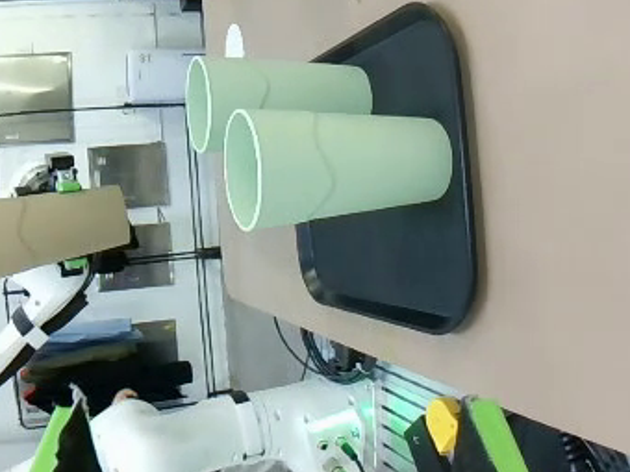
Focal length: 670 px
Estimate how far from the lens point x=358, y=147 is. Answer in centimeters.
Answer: ~46.7 cm
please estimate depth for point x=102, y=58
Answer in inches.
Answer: ~161.5 in
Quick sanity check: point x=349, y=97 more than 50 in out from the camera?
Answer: No
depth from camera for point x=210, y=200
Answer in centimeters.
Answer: ~434.7 cm
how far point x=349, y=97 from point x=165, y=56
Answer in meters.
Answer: ~3.913 m
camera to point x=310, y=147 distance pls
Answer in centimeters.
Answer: ~45.0 cm
